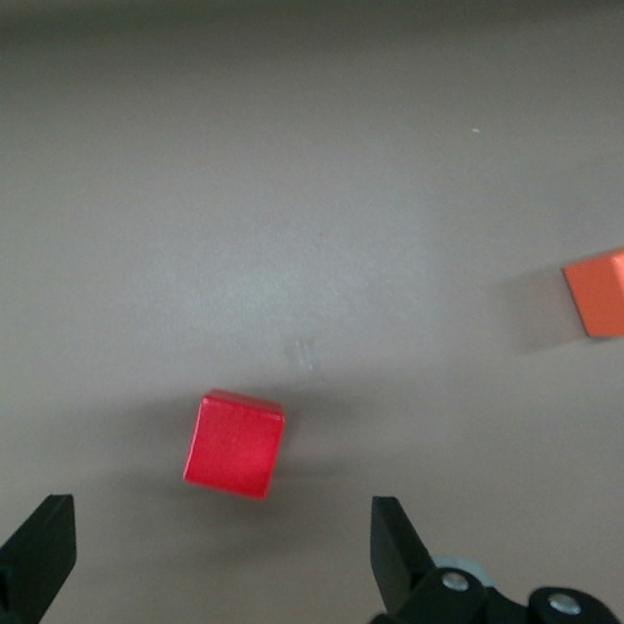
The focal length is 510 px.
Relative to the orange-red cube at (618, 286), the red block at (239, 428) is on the left in the image.
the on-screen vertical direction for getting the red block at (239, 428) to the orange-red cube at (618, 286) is up
